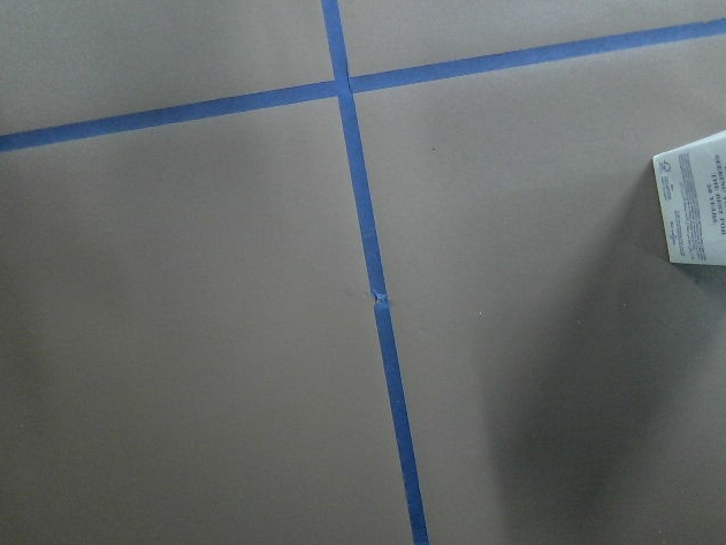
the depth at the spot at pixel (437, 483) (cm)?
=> 34.7 centimetres
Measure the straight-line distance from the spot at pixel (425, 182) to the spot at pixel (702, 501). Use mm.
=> 283 millimetres
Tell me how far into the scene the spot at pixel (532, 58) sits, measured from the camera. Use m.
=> 0.334 metres
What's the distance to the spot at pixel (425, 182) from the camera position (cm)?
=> 33.6 centimetres
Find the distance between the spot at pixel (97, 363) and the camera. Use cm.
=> 33.4 centimetres
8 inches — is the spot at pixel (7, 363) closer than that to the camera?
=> no
